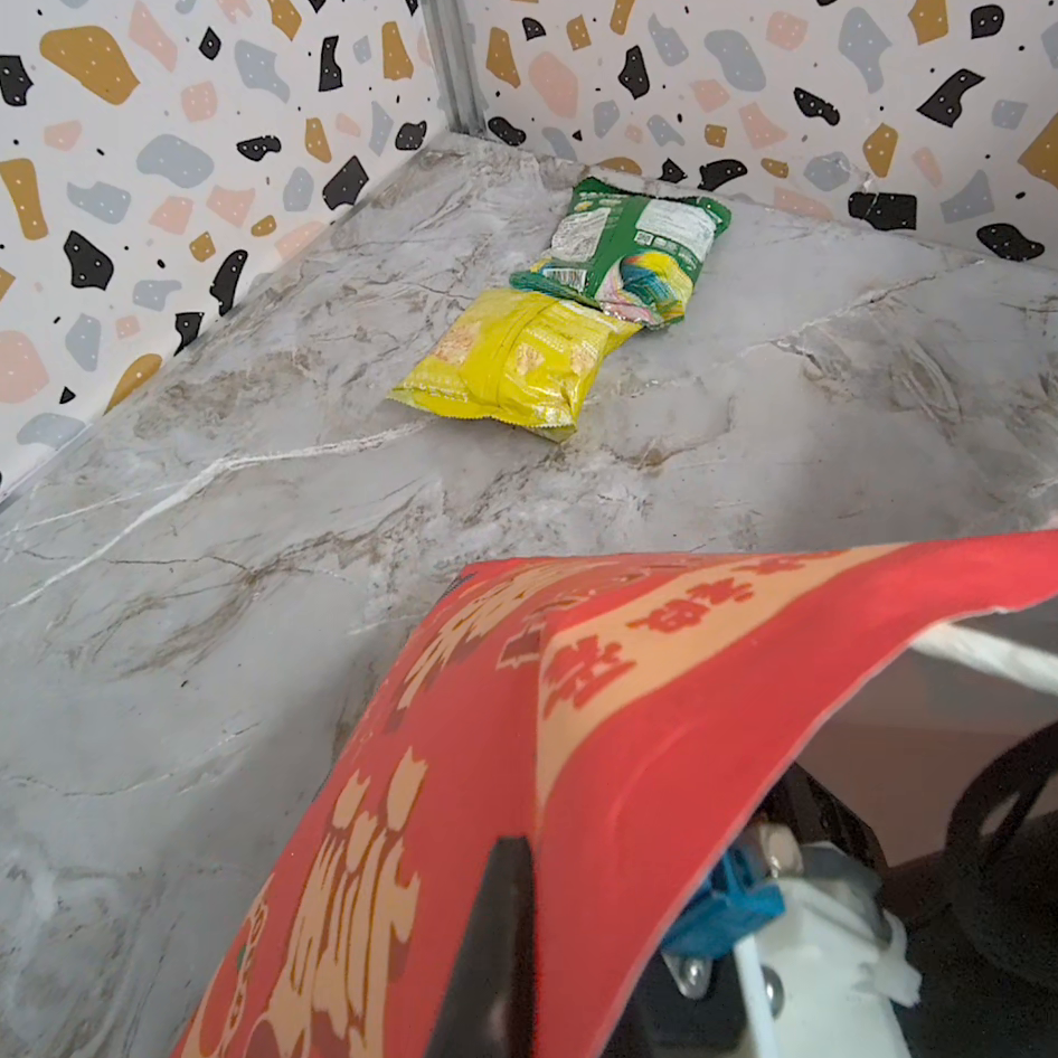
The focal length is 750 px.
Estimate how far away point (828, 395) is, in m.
0.486
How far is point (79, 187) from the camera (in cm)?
52.5
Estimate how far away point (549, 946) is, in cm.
7.4
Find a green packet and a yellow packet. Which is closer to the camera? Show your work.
Green packet: pixel (619, 263), depth ~ 53.4 cm
Yellow packet: pixel (515, 360), depth ~ 46.7 cm
Comparison: 46.7 < 53.4
Answer: yellow packet
